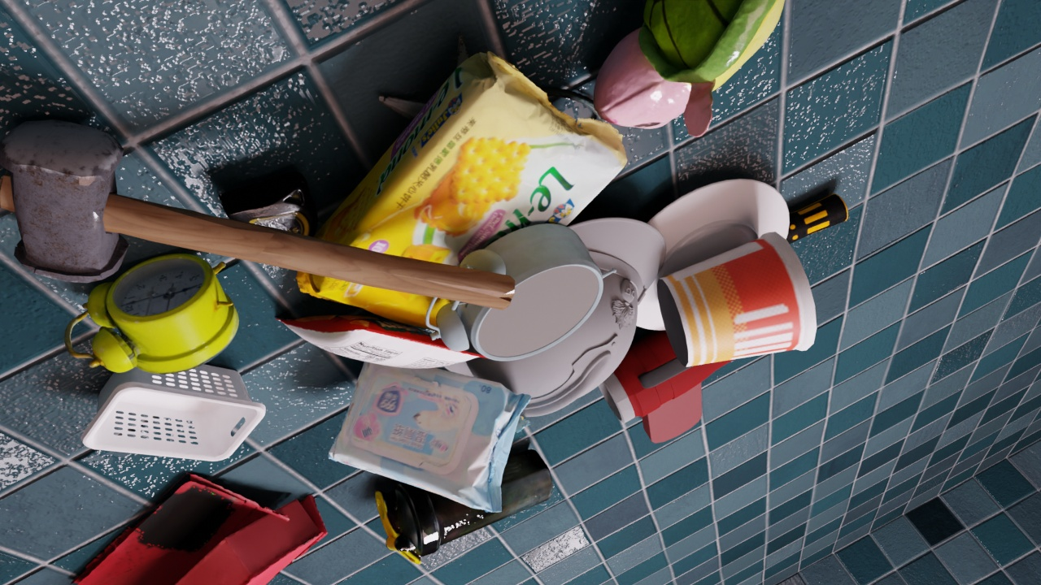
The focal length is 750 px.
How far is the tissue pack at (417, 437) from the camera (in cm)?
70.1
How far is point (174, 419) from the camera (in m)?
0.623
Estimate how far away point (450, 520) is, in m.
0.907
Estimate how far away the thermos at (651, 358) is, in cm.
90.1
